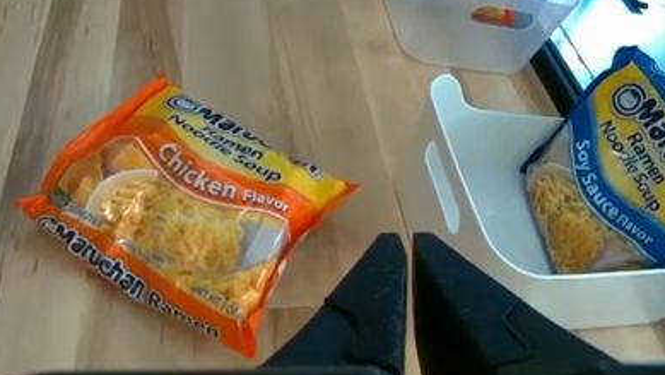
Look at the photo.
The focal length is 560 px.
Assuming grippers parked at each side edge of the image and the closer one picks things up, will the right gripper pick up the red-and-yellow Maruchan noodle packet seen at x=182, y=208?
No

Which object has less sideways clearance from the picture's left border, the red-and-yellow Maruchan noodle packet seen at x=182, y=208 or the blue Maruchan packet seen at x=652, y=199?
The red-and-yellow Maruchan noodle packet

